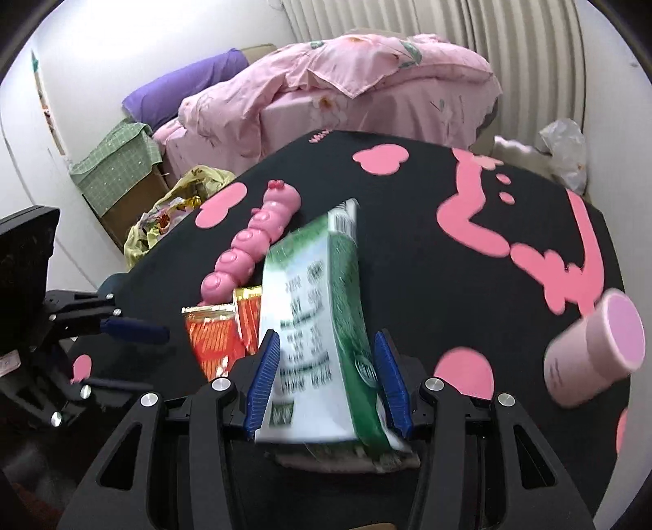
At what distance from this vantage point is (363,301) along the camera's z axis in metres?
0.17

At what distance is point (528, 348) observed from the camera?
125mm

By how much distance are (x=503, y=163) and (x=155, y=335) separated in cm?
44.4

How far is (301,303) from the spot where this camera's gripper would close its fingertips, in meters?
0.03

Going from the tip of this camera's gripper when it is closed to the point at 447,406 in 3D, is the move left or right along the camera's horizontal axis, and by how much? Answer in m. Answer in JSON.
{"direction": "right", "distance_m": 0.036}

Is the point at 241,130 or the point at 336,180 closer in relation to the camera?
the point at 336,180

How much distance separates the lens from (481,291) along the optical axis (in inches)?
6.32

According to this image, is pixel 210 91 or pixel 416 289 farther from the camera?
pixel 210 91

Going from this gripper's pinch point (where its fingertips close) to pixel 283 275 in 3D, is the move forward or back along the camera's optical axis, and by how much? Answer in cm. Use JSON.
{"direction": "forward", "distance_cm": 2.6}

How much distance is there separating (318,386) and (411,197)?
0.21 m

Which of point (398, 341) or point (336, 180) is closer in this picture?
point (398, 341)

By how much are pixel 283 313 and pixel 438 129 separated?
1.621 ft

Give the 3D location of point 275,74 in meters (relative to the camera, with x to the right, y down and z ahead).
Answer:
(-0.133, -0.513, 0.489)

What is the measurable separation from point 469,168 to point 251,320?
30.6 centimetres

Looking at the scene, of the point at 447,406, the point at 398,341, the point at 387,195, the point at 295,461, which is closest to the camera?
the point at 447,406

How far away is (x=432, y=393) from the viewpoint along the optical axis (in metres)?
0.07

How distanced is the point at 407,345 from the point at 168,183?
6.442 ft

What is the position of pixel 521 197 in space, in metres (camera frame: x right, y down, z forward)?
(0.227, -0.089, 0.219)

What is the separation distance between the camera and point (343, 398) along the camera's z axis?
94 millimetres

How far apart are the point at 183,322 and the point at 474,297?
8.98 inches

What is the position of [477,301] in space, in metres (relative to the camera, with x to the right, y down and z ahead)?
(0.107, 0.019, 0.157)

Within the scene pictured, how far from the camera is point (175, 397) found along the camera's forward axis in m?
0.14

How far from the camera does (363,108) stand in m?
0.38

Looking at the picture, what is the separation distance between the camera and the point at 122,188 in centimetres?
121.4

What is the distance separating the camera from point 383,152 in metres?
0.32

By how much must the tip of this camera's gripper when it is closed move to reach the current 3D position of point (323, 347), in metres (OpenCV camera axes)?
(-0.003, -0.003, -0.018)

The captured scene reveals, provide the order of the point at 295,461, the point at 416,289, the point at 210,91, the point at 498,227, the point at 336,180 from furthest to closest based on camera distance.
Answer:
the point at 210,91, the point at 336,180, the point at 498,227, the point at 416,289, the point at 295,461
